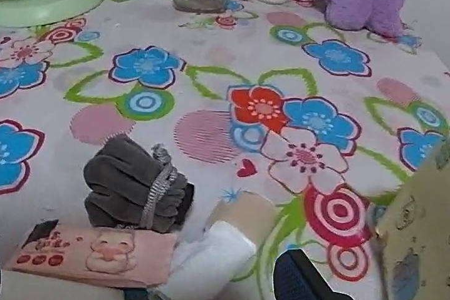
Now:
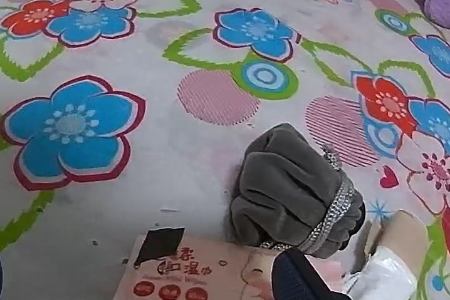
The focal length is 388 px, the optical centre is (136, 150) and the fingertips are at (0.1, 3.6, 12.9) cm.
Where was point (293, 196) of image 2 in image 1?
[122, 184]
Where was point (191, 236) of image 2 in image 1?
[62, 224]
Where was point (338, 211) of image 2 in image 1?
[157, 191]
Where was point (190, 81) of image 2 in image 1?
[81, 114]
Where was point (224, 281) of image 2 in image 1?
[77, 250]
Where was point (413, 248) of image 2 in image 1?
[254, 220]
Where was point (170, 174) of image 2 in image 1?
[55, 184]
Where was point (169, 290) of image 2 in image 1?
[39, 258]
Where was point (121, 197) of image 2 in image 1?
[19, 203]
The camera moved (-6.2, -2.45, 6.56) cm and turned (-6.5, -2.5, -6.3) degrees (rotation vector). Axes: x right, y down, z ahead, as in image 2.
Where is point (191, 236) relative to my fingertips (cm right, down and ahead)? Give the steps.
In image 1: (62, 224)
Lens distortion: small
Corrected for the turn = (62, 224) rotated by (6.5, 2.5, 6.3) degrees = (75, 171)
Shift in x = 75 - 191 = -116 px
Pixels from centre = 75 - 136 = -61 px
Depth = (focal length × move right - pixels from centre × move ahead) / shift = (388 × (-6.2) - (-61) × 6.56) / (-116) = (-2405.6 - (-400.16)) / (-116) = -2005.44 / (-116) = 17.3 cm
Right of the camera = (x - centre x) × depth / focal length = (191 - 136) × 17.3 / 388 = 2.5 cm
Down from the camera = (y - centre y) × depth / focal length = (236 - 150) × 17.3 / 388 = 3.8 cm
From the fingertips = (right, down, depth) - fingertips = (2.5, 3.8, 17.3) - (0.1, 3.6, 12.9) = (2.4, 0.2, 4.4) cm
Is that point where the fingertips would close? no
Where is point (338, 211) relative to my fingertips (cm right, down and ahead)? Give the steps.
In image 1: (157, 191)
Lens distortion: too large to triangulate
Depth by eye ≈ 13.9 cm
Right of the camera ≈ 8.1 cm
Down from the camera ≈ 2.4 cm
From the fingertips = (right, down, depth) - fingertips = (8.1, 2.4, 13.9) - (0.1, 3.6, 12.9) = (8.0, -1.2, 1.0) cm
Is that point where the fingertips would close? no
